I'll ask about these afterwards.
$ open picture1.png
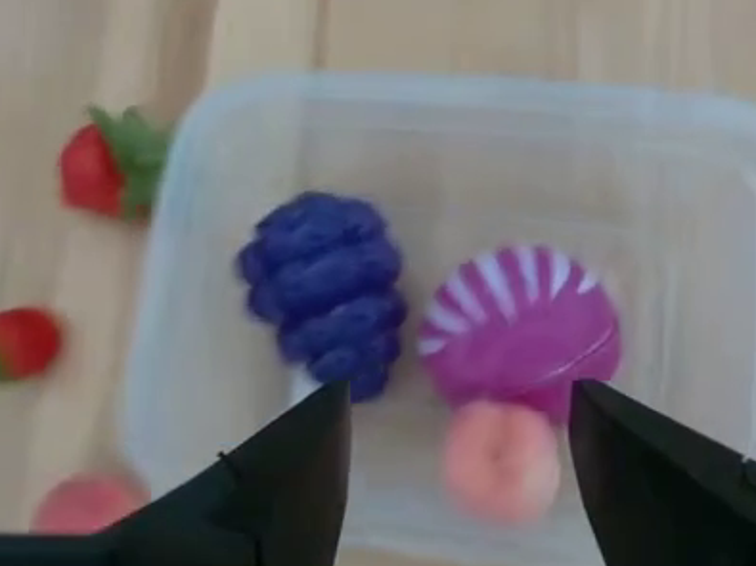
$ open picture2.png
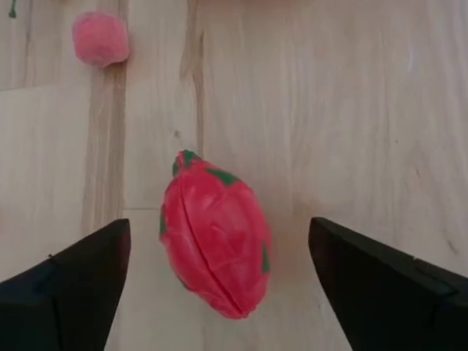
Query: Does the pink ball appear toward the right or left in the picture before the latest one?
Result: Right.
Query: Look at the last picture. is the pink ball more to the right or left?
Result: Left.
